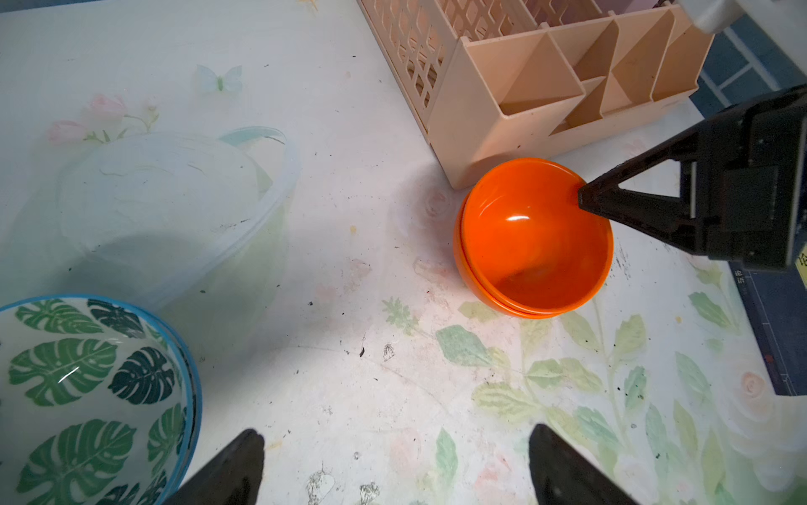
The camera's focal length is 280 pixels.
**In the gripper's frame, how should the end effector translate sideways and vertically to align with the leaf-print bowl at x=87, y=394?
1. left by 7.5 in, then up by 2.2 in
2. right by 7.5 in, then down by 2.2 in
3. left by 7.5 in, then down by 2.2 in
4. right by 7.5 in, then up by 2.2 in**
3.

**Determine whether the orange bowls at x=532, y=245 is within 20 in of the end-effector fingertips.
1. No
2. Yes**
2.

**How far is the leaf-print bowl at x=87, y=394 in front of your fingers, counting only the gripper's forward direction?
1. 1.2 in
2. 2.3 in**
2.

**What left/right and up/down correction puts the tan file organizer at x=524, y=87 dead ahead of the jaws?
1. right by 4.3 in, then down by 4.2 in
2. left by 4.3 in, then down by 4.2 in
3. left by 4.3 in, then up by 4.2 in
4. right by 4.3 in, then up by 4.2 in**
4.

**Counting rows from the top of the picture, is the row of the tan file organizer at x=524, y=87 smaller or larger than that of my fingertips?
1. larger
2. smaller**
2.

